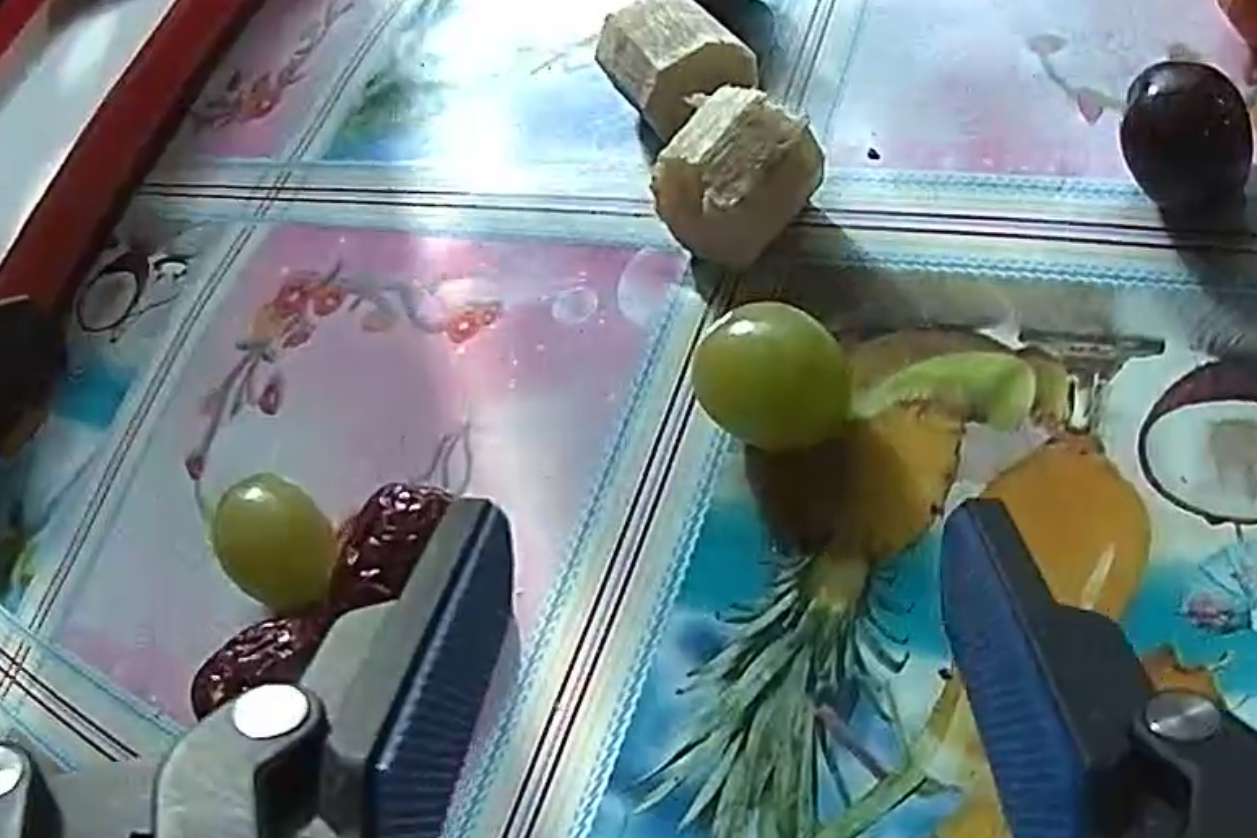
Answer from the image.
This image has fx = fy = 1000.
To grasp the green grape @ column 773, row 379, the gripper must open about 25 mm.
Relative to the camera, the green grape @ column 773, row 379 sits at a depth of 157 mm.
